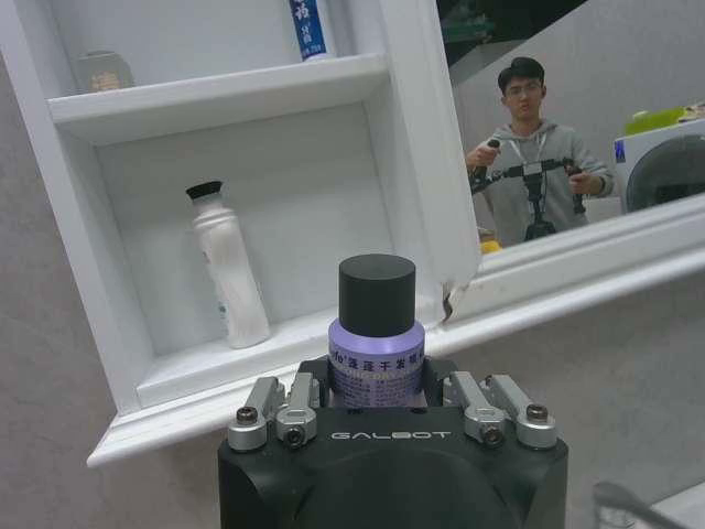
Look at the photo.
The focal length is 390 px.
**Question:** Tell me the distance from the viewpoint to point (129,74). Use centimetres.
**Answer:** 30.2 cm.

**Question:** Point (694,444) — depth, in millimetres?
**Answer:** 562 mm.

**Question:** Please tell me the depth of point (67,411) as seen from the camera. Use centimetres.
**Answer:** 32.7 cm.

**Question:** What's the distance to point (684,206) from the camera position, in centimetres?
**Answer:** 35.0 cm.

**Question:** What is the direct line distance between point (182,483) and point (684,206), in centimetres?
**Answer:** 53.7 cm.

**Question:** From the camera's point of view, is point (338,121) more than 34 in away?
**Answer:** No.

